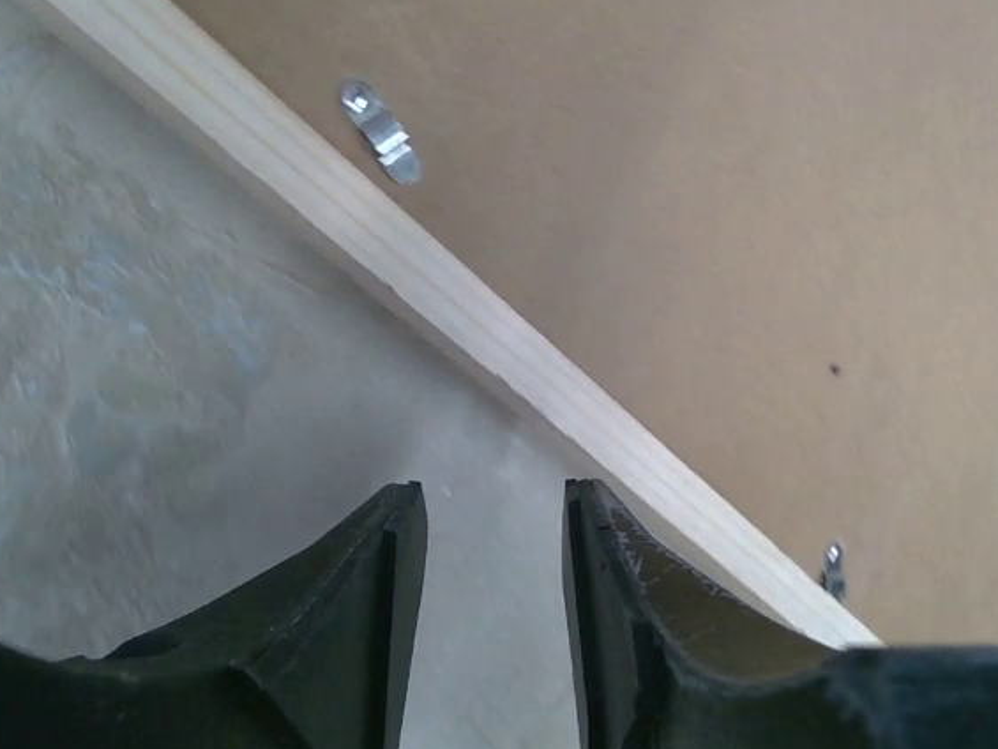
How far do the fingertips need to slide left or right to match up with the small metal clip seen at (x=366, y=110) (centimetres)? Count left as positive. 2.7
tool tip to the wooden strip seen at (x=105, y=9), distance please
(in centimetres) 10.9
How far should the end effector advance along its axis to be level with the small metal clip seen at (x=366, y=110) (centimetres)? 6.4
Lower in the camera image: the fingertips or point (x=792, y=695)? point (x=792, y=695)
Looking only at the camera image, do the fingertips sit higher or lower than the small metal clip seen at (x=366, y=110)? lower
